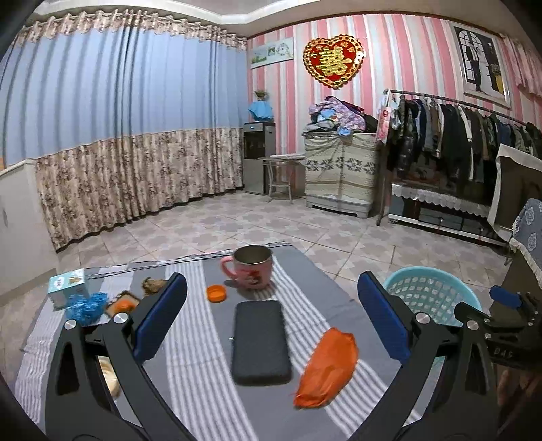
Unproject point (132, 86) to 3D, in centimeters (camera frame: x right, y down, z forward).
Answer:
(-149.9, -140.4, 157.4)

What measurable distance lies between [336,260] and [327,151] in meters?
1.185

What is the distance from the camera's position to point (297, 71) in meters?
2.352

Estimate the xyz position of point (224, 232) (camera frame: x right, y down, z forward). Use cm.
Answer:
(-40.1, 14.4, 177.3)

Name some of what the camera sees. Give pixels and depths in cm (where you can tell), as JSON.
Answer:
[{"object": "orange wrapper", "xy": [327, 368], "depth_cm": 20.3}, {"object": "orange cap", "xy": [216, 292], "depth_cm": 36.8}, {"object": "pink mug", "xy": [251, 268], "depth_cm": 36.2}, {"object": "small blue box", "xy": [66, 285]}, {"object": "black flat case", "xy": [259, 341], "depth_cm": 25.9}]

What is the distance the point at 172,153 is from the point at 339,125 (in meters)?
1.916

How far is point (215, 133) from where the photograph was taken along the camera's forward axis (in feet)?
8.644

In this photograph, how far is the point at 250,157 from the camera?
2.899 metres

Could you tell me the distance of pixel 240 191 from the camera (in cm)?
313.4

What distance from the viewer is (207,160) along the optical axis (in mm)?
2678

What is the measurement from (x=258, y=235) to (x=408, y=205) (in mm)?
1484

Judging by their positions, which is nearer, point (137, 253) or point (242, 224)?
point (137, 253)

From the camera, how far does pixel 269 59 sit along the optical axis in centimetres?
249.8

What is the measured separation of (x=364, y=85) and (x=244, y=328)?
2.632 m

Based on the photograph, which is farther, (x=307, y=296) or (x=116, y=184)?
(x=116, y=184)

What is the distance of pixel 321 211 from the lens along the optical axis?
7.422 feet

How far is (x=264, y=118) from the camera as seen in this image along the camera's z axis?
2.695 metres

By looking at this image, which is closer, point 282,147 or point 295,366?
point 295,366
